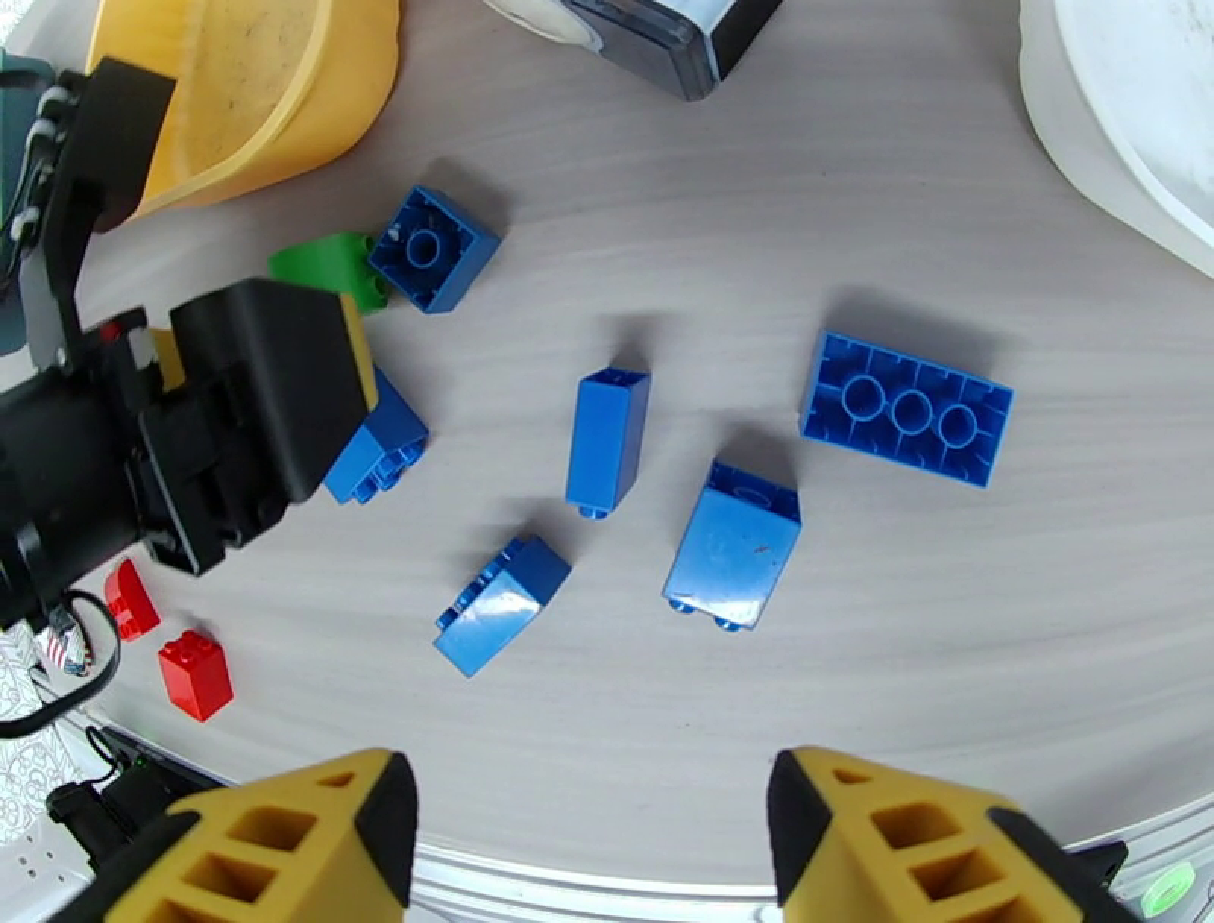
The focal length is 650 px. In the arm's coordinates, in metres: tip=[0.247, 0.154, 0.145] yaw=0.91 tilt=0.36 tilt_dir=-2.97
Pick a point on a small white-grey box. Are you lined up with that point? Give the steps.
Small white-grey box: at (669, 29)
Going straight down, the gripper lands at: (704, 555)
Gap right in the picture ≈ -0.005 m
Gap up in the picture ≈ 0.145 m
Picture right, in the arm's axes = (cos(yaw), sin(yaw)) = (cos(0.91), sin(0.91)) = (0.614, 0.790)
Picture up, in the arm's axes = (-sin(yaw), cos(yaw)) = (-0.790, 0.614)
Move = gap right · picture right + gap up · picture up = -0.005 · (0.614, 0.790) + 0.145 · (-0.790, 0.614) = (-0.118, 0.085) m
New position = tip + move = (0.247, 0.154) + (-0.118, 0.085) = (0.129, 0.239) m
Length of the move = √((-0.118)² + 0.085²) = 0.145 m
Lined up (within 0.02 m)? 0.145 ≥ 0.02, so no
